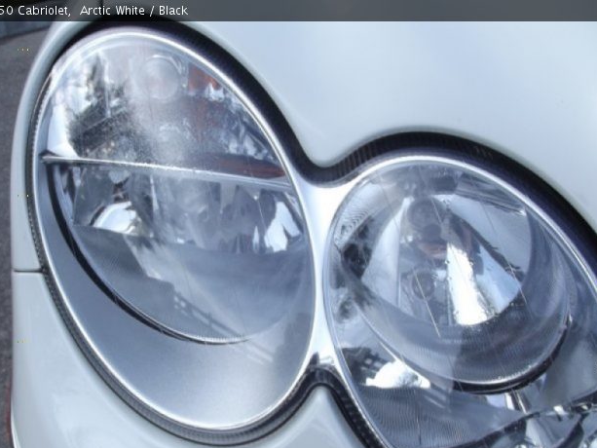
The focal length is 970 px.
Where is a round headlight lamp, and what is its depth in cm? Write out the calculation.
Pixel: (171, 233)
Edges: (101, 34), (244, 431)
Size in pixels = sqrt((244 - 101)**2 + (431 - 34)**2) = 422 px
Physical size ~ 25.0 cm
Distance from the camera = focal length * physical size / size in pixels = 970 * 25.0 / 422 = 57.5 cm
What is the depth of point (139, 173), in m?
0.58
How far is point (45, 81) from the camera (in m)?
0.58
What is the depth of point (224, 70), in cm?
52.4
